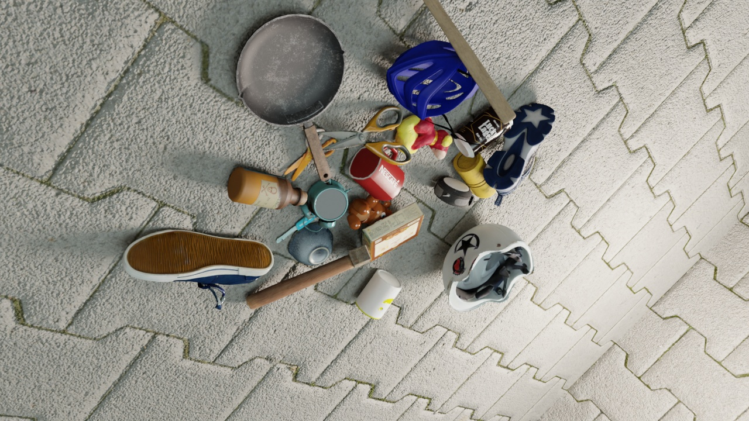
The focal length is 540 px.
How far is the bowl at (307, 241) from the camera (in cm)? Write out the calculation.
Endpoints: (287, 244), (332, 244)
True span: about 10.2 cm
Apparent span = 332 - 287 = 45 px
Distance from the camera = focal length * true span / apparent span = 540 * 10.2 / 45 = 122.4 cm
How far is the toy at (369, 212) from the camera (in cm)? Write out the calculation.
Endpoints: (347, 219), (391, 202)
True span: about 10.9 cm
Apparent span = sqrt((391 - 347)^2 + (219 - 202)^2) = 47 px
Distance from the camera = focal length * true span / apparent span = 540 * 10.9 / 47 = 125.2 cm
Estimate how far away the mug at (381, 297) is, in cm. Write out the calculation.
Endpoints: (392, 274), (364, 314)
True span: about 12.7 cm
Apparent span = sqrt((392 - 364)^2 + (314 - 274)^2) = 49 px
Distance from the camera = focal length * true span / apparent span = 540 * 12.7 / 49 = 140.0 cm
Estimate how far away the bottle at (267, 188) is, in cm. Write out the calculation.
Endpoints: (227, 181), (306, 201)
True span: about 16.0 cm
Apparent span = sqrt((306 - 227)^2 + (201 - 181)^2) = 81 px
Distance from the camera = focal length * true span / apparent span = 540 * 16.0 / 81 = 106.7 cm
